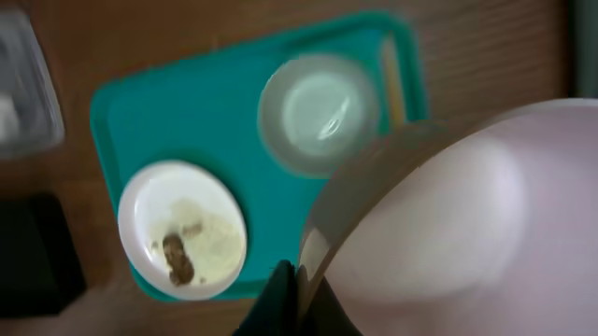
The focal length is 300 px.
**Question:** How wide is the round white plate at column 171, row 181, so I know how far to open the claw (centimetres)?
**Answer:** 18.8

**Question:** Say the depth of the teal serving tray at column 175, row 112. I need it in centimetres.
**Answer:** 38.4

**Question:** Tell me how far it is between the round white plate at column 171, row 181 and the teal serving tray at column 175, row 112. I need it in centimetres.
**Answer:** 9.0

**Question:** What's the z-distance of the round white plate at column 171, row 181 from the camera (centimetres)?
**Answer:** 39.7

